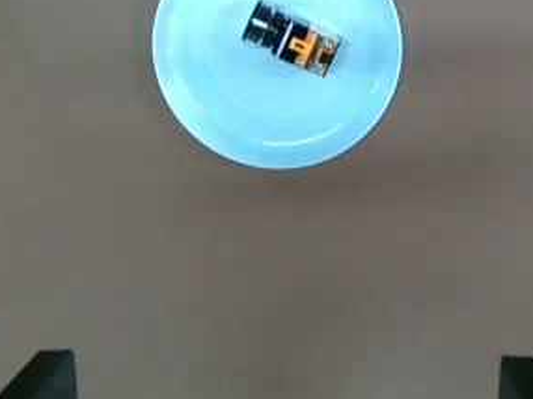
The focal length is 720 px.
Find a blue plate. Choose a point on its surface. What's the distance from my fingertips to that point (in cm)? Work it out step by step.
Where the fingertips would meet: pixel (294, 374), depth ≈ 16.4 cm
Blue plate: pixel (265, 112), depth ≈ 56.7 cm
Ahead = object depth − fingertip depth = 56.7 − 16.4 = 40.3 cm
Right of the fingertips ≈ -4.9 cm
Down from the fingertips ≈ -5.9 cm
Total distance = √(ahead² + right² + down²) = √(40.3² + (-4.9)² + (-5.9)²) = 41.0 cm
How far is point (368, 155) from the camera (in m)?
0.578
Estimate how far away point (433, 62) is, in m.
0.560
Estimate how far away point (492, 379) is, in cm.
63.5
